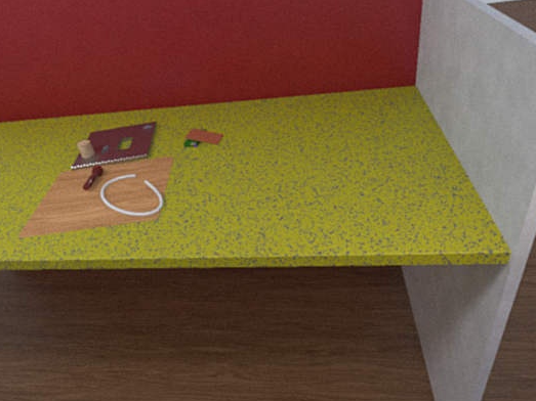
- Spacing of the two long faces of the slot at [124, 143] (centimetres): 3.7
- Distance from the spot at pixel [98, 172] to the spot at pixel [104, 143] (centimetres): 17.2
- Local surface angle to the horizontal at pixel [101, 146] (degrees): 4
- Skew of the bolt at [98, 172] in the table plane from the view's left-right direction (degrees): 87
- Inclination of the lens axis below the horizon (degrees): 37
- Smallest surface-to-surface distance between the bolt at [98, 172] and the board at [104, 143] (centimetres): 3.8
